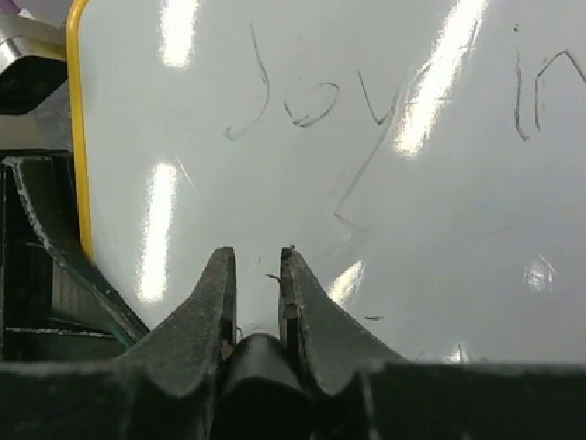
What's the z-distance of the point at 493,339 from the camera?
About 19.9 centimeters.
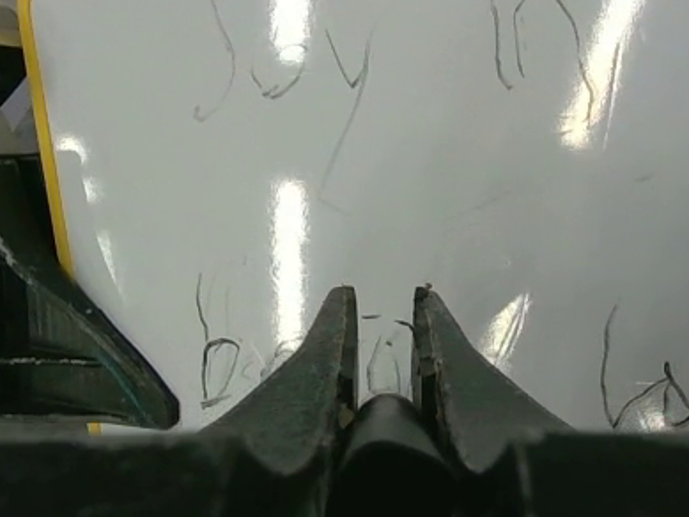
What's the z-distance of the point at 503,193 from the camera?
About 19.6 centimeters.
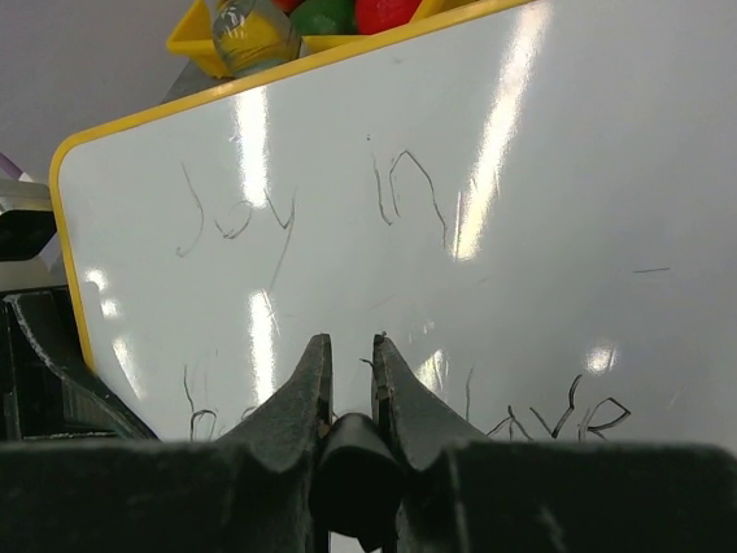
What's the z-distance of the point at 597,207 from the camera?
About 18.3 centimeters.
